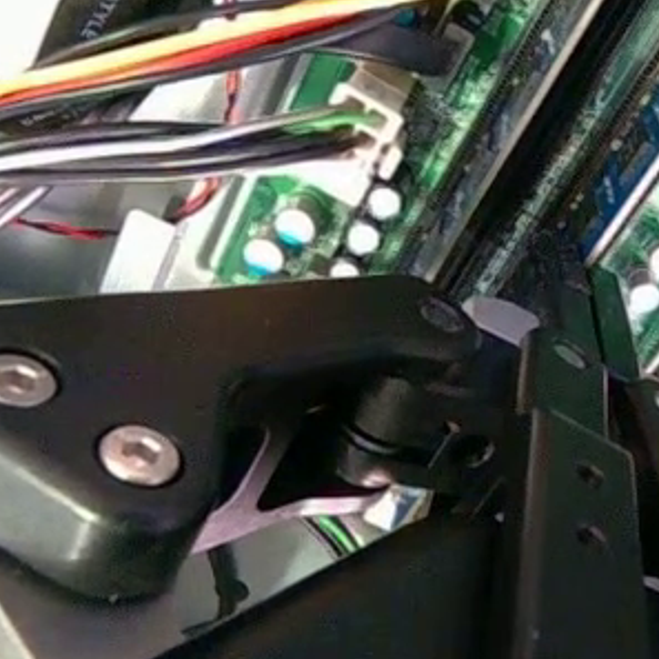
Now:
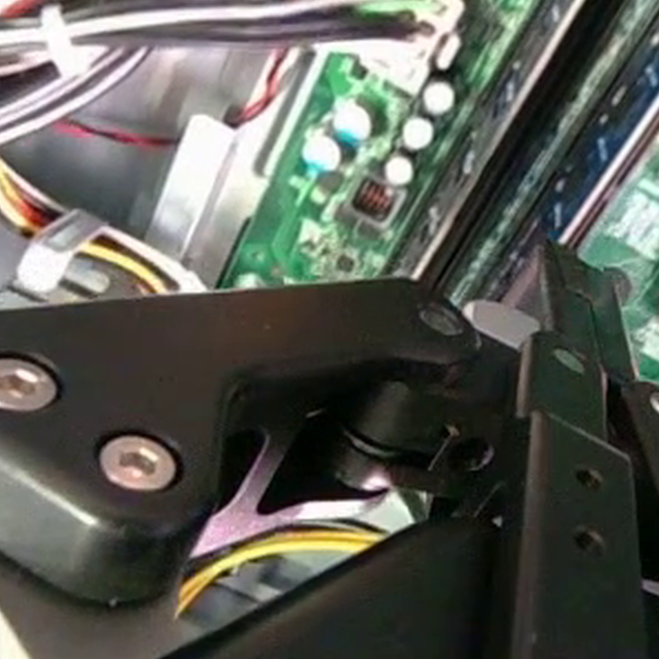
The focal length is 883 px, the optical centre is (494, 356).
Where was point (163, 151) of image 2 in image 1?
[102, 242]
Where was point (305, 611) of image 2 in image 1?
on the gripper
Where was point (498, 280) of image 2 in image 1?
hidden
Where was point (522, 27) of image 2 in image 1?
[473, 128]
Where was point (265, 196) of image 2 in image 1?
hidden
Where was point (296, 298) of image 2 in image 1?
on the gripper
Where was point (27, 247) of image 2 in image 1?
out of view
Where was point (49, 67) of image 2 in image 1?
out of view
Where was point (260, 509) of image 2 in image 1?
on the gripper
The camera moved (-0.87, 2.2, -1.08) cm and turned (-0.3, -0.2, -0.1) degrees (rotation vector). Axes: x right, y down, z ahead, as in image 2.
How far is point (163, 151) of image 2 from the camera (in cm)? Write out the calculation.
In image 1: (102, 242)
Lens distortion: small
With the camera's turn undone = (102, 242) rotated by (0.3, 0.2, 0.1) degrees = (106, 237)
Parallax in y = 237 - 151 = 86 px
Pixels from centre = 237 - 356 = -119 px
Depth = (focal length · move down - pixels from centre · move ahead) / parallax = (883 · 2.2 - (-119) · (-1.08)) / 86 = (1942.6 - 128.52) / 86 = 1814.08 / 86 = 21.1 cm
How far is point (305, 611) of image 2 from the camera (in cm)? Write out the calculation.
In image 1: it moves with the camera, so can't triangulate
Depth by eye ≈ 7.2 cm
